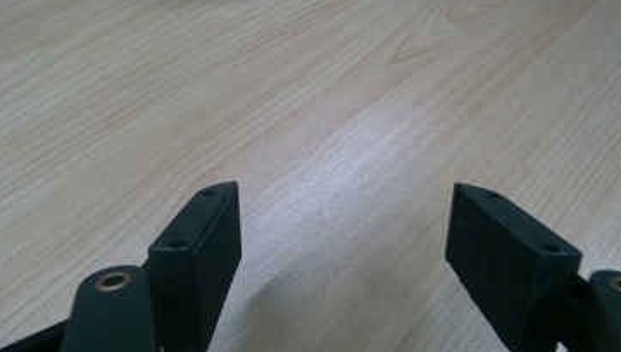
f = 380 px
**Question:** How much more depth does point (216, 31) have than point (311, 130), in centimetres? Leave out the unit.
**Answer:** 3.8

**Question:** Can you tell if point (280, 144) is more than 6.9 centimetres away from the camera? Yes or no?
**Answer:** Yes.

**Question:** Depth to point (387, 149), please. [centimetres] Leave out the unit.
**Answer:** 14.8

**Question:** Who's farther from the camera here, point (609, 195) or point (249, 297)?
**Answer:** point (609, 195)

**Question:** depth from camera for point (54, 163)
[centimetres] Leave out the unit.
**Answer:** 14.5

